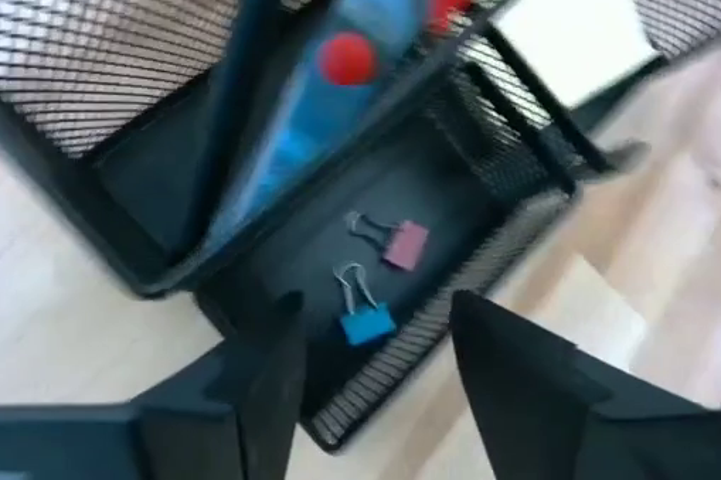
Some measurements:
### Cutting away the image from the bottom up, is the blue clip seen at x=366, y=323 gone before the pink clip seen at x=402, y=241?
Yes

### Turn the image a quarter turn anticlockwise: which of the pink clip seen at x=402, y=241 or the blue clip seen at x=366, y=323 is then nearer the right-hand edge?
The blue clip

